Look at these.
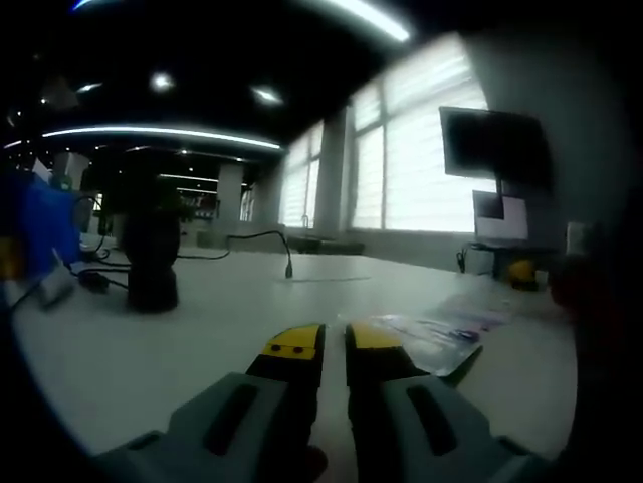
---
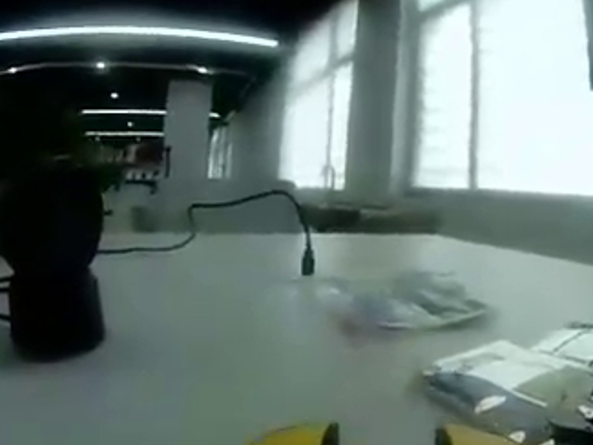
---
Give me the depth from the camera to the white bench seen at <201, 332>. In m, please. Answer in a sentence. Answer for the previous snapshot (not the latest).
I'd estimate 0.2 m.
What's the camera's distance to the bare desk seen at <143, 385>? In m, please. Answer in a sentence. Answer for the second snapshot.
The camera is 0.2 m from the bare desk seen at <143, 385>.
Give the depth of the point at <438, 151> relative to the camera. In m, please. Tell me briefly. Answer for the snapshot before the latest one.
Around 1.5 m.
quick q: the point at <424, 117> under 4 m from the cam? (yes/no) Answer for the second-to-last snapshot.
yes
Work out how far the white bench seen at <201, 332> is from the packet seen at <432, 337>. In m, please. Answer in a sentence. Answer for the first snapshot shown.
It comes to 0.3 m.
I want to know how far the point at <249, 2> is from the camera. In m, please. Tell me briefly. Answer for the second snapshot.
Estimated at 3.4 m.
